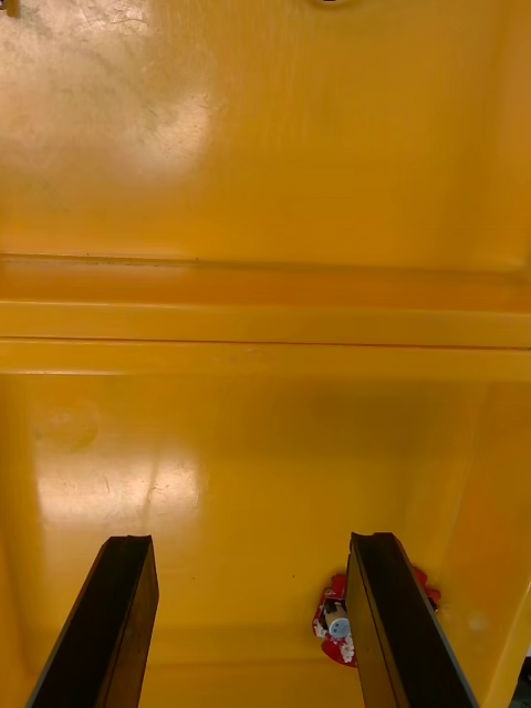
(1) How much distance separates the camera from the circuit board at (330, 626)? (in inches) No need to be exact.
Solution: 11 inches
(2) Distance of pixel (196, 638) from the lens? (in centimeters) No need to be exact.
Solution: 32 centimeters
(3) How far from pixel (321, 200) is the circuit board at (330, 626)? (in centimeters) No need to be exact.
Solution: 27 centimeters
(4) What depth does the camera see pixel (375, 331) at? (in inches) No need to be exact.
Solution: 7 inches
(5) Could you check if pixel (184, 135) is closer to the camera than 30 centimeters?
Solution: yes
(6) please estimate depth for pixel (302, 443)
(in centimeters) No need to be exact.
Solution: 27 centimeters
